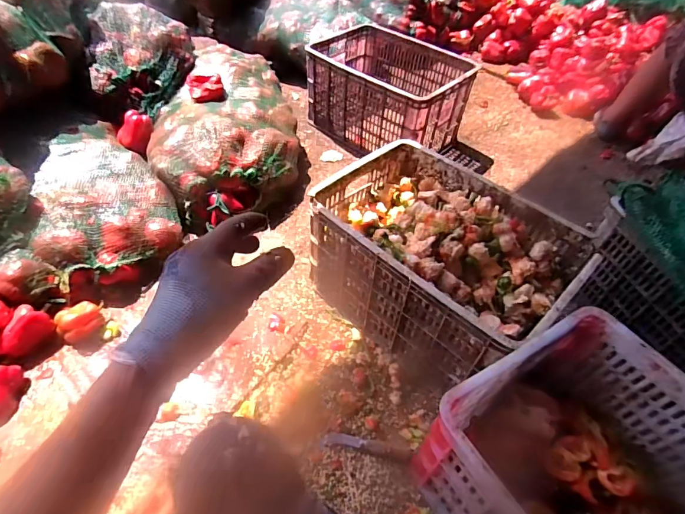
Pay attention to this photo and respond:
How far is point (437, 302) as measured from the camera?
71.2 centimetres

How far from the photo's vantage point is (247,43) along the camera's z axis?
6.120 feet

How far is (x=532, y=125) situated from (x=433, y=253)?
1304 millimetres

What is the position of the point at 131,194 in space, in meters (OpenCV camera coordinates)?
(-0.569, -0.169, 1.054)

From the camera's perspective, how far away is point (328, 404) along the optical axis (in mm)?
841

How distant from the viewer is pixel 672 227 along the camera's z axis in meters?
0.85

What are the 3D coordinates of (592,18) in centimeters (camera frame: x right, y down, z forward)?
(127.9, -122.6, 210.5)

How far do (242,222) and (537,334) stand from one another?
541 mm

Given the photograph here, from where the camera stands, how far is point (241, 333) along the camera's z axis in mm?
926

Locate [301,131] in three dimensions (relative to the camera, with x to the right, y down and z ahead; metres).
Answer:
(-0.166, -0.500, 1.589)

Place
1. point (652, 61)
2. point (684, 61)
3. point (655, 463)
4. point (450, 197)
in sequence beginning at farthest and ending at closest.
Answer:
1. point (652, 61)
2. point (684, 61)
3. point (450, 197)
4. point (655, 463)

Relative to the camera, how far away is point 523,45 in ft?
7.10

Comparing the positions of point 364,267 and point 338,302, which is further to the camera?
point 338,302

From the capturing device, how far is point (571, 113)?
185.7 centimetres

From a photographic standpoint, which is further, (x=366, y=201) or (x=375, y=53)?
(x=375, y=53)

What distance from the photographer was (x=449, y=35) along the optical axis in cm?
217.4

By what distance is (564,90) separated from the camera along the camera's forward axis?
1.85 meters

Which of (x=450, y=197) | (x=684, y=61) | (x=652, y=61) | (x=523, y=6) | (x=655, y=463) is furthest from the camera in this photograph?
(x=523, y=6)

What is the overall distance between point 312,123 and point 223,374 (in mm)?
1105

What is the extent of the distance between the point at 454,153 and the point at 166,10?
1.77 m

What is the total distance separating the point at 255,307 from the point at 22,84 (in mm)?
893

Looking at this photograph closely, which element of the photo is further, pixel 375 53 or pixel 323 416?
pixel 375 53

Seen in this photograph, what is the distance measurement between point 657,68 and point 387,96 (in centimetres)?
99.5
